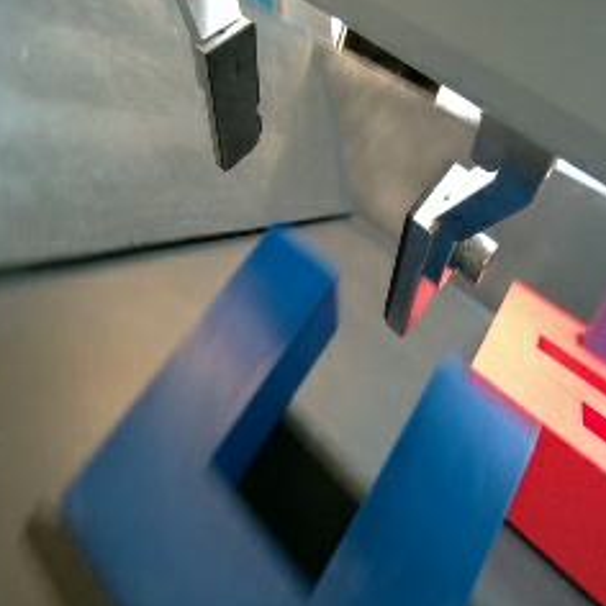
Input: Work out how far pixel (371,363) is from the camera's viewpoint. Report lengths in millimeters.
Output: 311 mm
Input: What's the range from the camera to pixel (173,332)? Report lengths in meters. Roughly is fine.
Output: 0.25 m
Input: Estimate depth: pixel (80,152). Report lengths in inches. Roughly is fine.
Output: 10 in
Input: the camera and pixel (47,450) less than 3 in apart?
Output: no
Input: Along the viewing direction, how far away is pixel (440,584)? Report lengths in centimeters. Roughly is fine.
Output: 10 cm
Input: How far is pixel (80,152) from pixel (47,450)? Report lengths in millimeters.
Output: 168 mm
